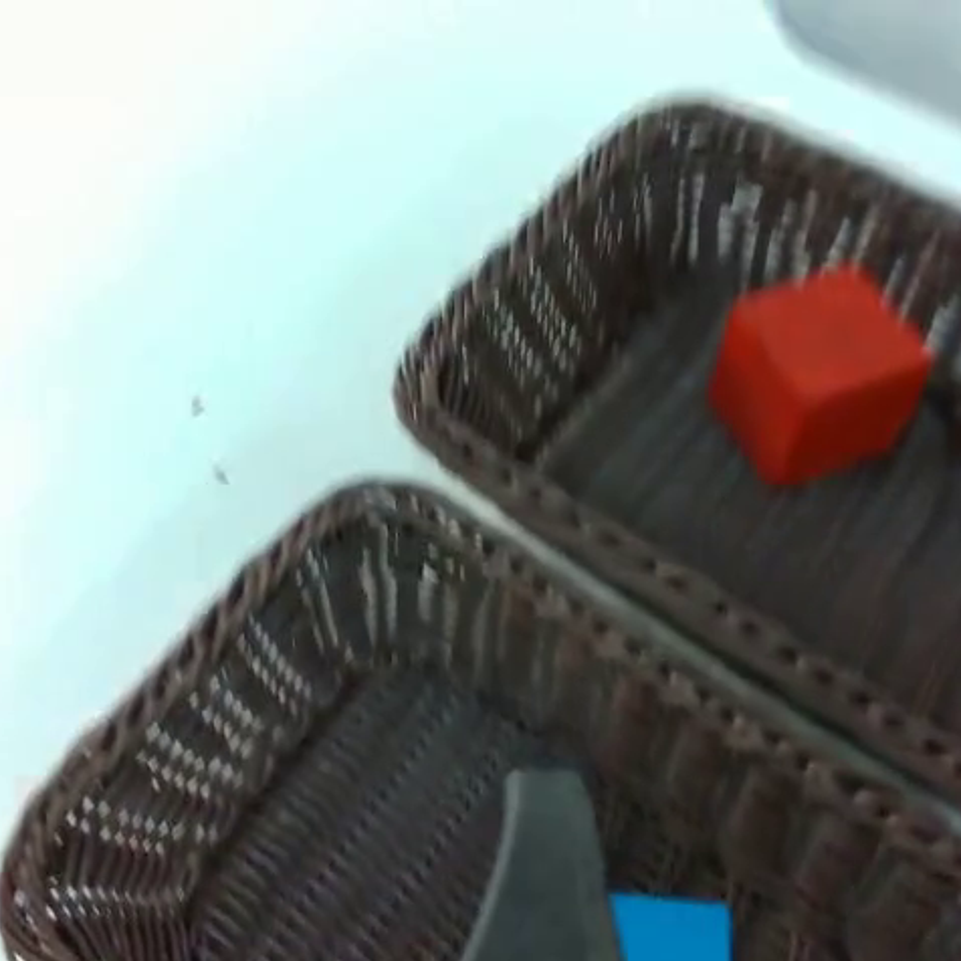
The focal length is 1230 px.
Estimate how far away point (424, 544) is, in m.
0.413
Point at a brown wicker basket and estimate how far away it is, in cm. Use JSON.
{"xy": [875, 590], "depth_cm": 42.9}
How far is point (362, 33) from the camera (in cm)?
62.6
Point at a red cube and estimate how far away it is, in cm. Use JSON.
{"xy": [820, 368], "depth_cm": 41.2}
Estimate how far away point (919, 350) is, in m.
0.415
